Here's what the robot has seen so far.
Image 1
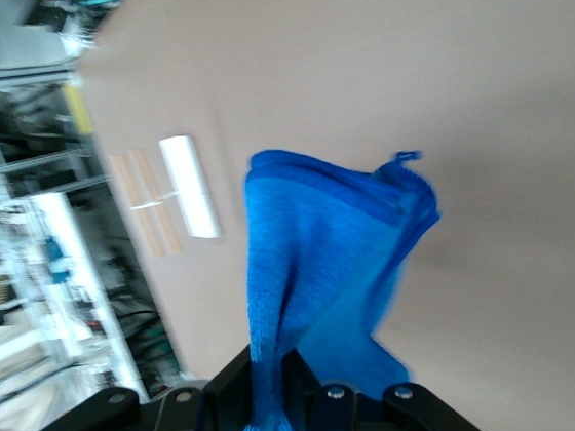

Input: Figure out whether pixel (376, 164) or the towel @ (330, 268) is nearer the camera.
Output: It's the towel @ (330, 268).
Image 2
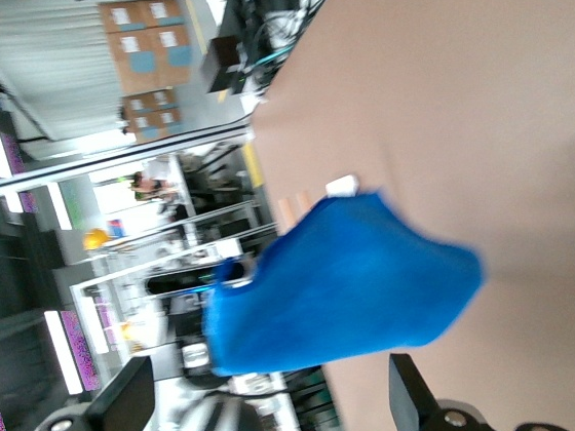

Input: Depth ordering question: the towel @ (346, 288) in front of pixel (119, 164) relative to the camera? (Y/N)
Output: Y
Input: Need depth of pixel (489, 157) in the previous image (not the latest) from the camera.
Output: Roughly 40.9 cm from the viewpoint.
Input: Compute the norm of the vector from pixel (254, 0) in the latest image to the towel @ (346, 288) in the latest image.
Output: Just about 88.1 cm.
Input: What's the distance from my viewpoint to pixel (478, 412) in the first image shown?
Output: Estimated at 53.2 cm.
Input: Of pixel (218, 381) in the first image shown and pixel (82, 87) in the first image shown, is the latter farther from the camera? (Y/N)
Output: Y
